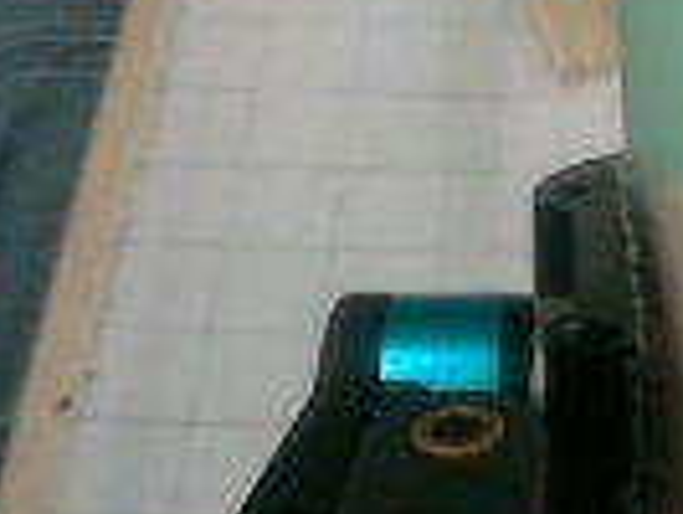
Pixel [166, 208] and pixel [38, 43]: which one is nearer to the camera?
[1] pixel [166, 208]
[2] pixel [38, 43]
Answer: [1]
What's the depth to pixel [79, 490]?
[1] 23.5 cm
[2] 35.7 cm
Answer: [1]
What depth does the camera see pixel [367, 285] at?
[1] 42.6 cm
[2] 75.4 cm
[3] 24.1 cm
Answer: [3]
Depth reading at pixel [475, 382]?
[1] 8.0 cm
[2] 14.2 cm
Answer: [1]
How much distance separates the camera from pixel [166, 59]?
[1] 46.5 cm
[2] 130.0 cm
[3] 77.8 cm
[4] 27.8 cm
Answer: [4]
